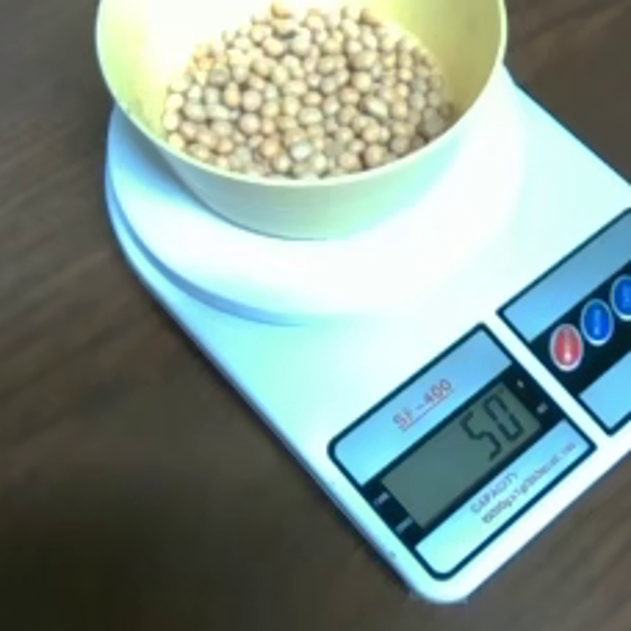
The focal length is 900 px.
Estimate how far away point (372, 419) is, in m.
0.28
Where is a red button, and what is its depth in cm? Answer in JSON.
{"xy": [565, 339], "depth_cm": 29.5}
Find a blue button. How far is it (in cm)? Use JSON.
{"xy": [626, 289], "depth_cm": 30.3}
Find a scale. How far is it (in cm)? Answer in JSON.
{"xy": [460, 347], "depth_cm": 28.9}
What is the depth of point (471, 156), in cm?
29.7
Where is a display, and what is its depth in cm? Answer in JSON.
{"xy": [485, 435], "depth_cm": 28.1}
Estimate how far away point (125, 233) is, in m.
0.29
